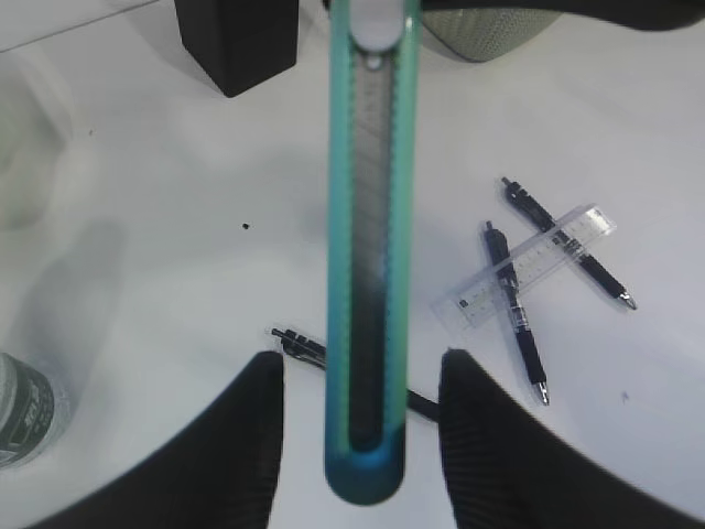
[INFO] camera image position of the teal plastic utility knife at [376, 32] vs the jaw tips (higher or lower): higher
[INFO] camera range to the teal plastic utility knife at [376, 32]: 0.093 metres
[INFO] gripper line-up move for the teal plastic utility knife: right by 0.002 metres and up by 0.074 metres
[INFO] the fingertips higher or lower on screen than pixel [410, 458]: higher
